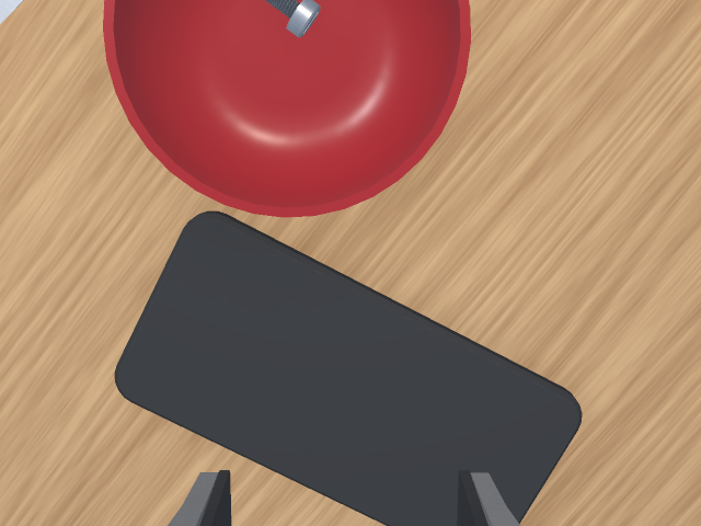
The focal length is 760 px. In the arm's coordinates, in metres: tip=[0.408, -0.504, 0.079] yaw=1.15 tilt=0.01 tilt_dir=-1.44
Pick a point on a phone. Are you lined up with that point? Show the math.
Phone: at (336, 381)
Going straight down, the gripper lands at: (348, 351)
Gap right in the picture ≈ -0.004 m
Gap up in the picture ≈ -0.011 m
Picture right, in the arm's axes = (cos(yaw), sin(yaw)) = (cos(1.15), sin(1.15)) = (0.408, 0.913)
Picture up, in the arm's axes = (-sin(yaw), cos(yaw)) = (-0.913, 0.408)
Move = gap right × picture right + gap up × picture up = -0.004 × (0.408, 0.913) + (-0.011) × (-0.913, 0.408) = (0.008, -0.008) m
Target = tip + move = (0.408, -0.504) + (0.008, -0.008) = (0.416, -0.512) m
Length of the move = √(0.008² + (-0.008)²) = 0.011 m
Lined up (within 0.02 m)? 0.011 < 0.02, so yes
